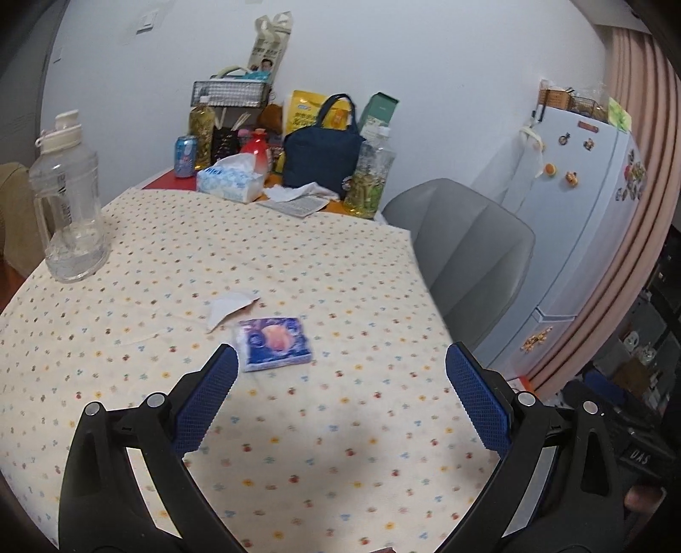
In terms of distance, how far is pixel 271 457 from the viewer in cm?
16.9

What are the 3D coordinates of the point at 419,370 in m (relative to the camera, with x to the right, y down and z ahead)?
(0.095, 0.118, 0.288)

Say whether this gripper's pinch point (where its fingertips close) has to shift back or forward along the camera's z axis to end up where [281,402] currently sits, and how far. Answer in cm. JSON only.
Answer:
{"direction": "forward", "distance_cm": 8.5}

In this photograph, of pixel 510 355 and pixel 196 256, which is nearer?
pixel 196 256

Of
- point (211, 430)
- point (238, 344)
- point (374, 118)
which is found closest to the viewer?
point (211, 430)

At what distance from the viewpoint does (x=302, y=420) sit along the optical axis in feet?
0.676

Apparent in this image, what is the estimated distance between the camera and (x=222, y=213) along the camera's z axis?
46.8cm

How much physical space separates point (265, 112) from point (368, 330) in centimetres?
81.4

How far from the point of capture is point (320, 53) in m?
0.698

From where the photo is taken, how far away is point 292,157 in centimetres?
62.8

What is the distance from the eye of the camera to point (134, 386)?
170 millimetres

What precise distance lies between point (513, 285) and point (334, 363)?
0.471 metres

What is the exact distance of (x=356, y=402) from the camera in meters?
0.236

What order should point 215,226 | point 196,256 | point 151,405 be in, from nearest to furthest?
point 151,405 → point 196,256 → point 215,226

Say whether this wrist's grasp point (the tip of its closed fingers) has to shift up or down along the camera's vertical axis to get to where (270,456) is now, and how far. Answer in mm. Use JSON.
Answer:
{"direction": "down", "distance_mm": 116}

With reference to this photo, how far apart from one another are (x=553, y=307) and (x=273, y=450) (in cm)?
111.5

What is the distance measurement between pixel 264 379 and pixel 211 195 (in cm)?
44.7

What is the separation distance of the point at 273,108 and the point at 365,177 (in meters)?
0.491

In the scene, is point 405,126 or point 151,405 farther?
point 405,126

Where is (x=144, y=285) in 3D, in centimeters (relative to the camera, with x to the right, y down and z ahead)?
(-25.4, 1.7, 27.0)

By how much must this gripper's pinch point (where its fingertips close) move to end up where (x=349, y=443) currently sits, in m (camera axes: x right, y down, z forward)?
(0.009, 0.118, 0.067)

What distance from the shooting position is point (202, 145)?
633 millimetres

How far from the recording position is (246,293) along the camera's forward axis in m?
0.309

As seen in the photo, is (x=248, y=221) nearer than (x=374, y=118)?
Yes

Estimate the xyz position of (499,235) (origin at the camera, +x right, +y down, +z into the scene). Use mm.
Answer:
(418, -98, 594)

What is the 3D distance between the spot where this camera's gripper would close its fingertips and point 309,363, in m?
0.147

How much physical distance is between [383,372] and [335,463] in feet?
0.395
